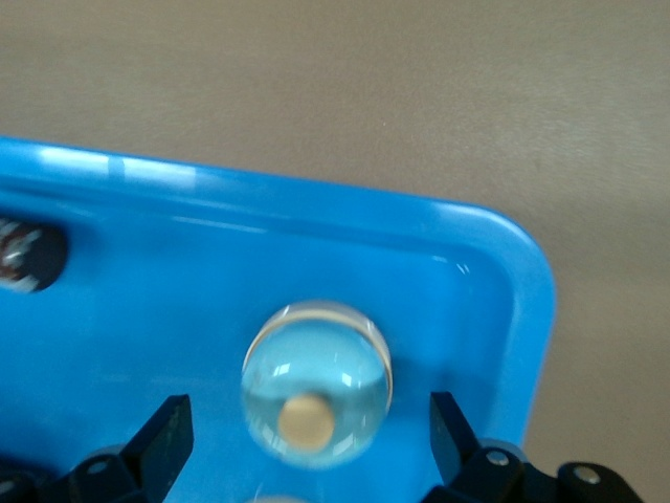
Operator: Roughly how much farther back than pixel (x=430, y=405) is pixel (x=59, y=236)? Give it in centimetres.
Robot: 3 cm
Operator: Estimate how far from the lens the spot seen at (x=318, y=383) is. Give it in centimetres.
Robot: 15 cm
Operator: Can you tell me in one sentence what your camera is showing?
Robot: A blue tray on a tan surface holds a clear, rounded object with a beige circle in it and a dark object at the left edge, with black gripper fingers at the bottom of the view.
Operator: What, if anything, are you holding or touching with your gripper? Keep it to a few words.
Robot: Nothing that I can see.
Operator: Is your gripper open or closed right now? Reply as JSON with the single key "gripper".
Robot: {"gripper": "open"}
